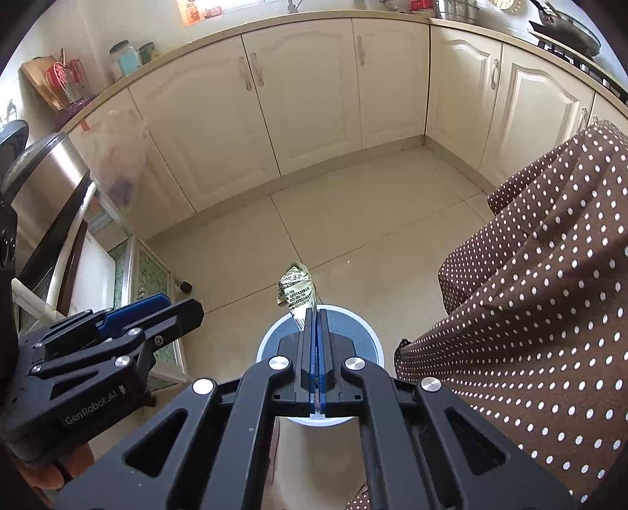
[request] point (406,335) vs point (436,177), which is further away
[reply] point (436,177)
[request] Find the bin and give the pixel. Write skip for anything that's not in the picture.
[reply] (270,334)
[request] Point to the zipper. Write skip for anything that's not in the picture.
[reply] skip
